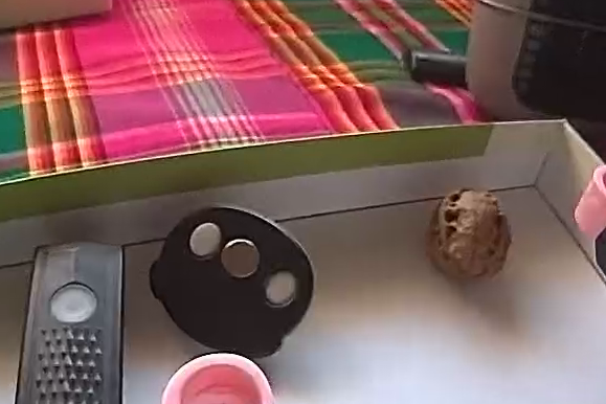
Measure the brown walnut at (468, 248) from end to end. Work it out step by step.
True span ≈ 3.1 cm
Opposite edges: (468, 188), (468, 284)
Span in pixels = 284 − 188 = 96 px
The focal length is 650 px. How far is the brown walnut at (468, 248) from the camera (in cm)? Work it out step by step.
Depth = focal length × true span ÷ span in pixels = 650 × 3.1 ÷ 96 = 21.0 cm
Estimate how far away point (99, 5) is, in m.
0.33
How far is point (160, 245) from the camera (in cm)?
21.1
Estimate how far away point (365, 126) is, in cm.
27.0
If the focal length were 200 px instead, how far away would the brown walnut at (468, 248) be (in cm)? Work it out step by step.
Depth = focal length × true span ÷ span in pixels = 200 × 3.1 ÷ 96 = 6.5 cm
